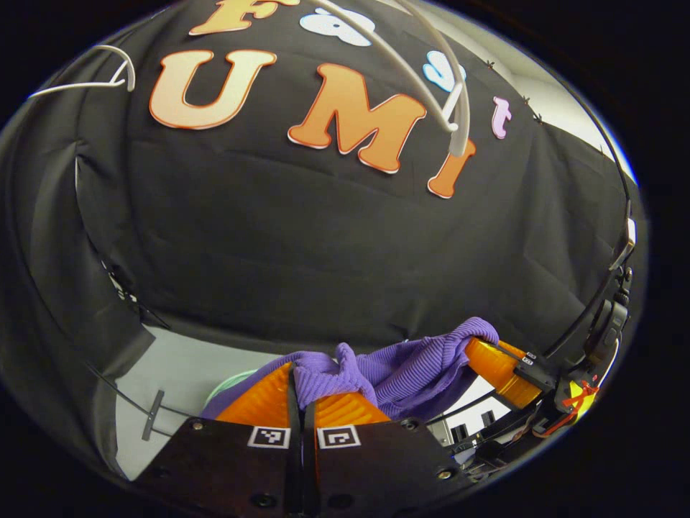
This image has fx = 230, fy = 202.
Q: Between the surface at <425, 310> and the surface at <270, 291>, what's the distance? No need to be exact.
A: 744 mm
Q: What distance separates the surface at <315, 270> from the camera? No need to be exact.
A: 820 mm
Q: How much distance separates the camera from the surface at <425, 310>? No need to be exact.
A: 1076 mm
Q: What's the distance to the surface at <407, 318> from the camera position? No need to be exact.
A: 1102 mm
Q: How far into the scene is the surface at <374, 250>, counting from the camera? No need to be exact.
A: 832 mm
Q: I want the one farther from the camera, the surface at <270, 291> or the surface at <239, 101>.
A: the surface at <270, 291>
